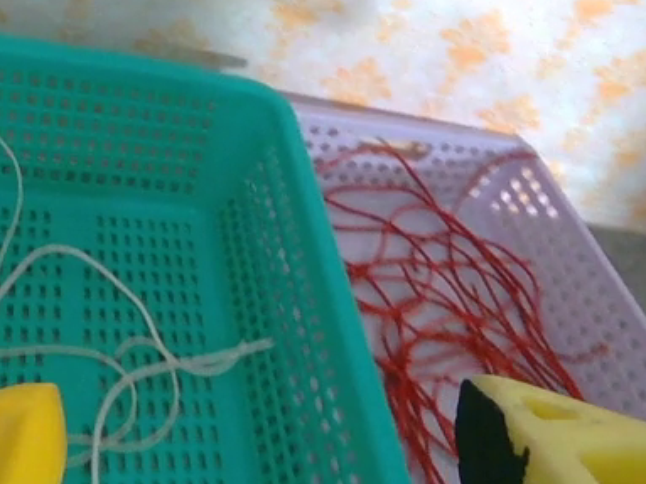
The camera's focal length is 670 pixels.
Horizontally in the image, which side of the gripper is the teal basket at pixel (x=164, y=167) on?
left

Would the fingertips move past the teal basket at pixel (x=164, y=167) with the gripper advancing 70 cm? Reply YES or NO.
YES

